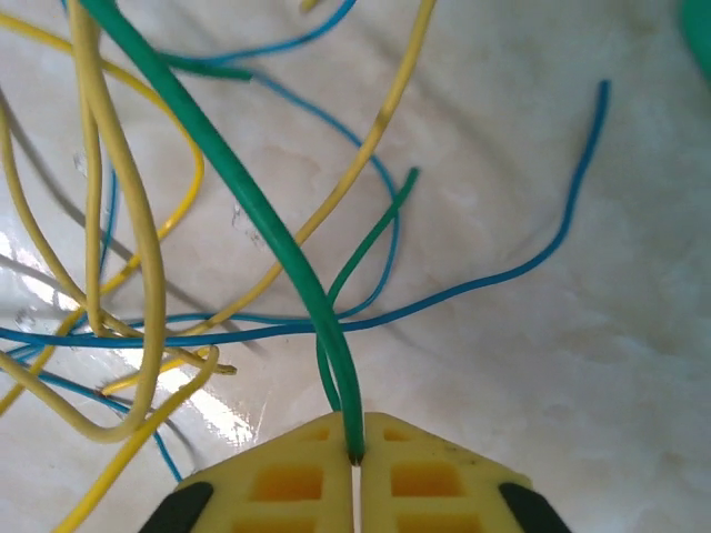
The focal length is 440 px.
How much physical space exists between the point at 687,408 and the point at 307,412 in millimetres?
151

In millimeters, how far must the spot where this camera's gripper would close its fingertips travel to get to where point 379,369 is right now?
63

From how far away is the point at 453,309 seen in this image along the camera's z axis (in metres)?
0.16

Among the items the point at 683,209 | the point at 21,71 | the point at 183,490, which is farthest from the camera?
the point at 683,209

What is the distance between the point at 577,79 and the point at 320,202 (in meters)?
0.10

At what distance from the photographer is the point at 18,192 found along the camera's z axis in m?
0.13

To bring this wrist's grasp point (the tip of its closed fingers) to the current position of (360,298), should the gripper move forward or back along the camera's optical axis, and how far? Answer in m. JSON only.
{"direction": "forward", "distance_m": 0.059}

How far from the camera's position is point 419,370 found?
15.8 cm

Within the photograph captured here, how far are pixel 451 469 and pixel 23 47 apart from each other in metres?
0.16

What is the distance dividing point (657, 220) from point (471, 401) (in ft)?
0.32

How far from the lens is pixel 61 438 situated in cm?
14.6

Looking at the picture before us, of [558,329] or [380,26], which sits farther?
[558,329]

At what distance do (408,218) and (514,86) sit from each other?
58 mm

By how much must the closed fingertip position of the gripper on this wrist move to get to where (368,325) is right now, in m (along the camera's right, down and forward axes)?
(0.004, -0.016, 0.060)

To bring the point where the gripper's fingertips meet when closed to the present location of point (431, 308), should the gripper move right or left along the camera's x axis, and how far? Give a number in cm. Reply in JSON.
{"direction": "right", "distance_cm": 2.6}

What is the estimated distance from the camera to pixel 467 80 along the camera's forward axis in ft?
0.48

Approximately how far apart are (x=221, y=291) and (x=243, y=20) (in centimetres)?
8.7

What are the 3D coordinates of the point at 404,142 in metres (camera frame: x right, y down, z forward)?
(0.017, -0.043, 0.147)

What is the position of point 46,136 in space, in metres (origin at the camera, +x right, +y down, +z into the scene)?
(-0.096, -0.042, 0.134)

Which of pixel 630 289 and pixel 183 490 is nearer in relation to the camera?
pixel 183 490

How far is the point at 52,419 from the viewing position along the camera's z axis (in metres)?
0.14

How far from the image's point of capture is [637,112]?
155mm

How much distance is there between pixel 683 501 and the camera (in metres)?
0.18

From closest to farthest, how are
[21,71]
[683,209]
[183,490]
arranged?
[183,490] < [21,71] < [683,209]

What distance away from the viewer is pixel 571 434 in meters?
0.17

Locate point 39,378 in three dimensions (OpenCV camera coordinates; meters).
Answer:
(-0.105, 0.035, 0.143)

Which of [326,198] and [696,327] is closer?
[326,198]
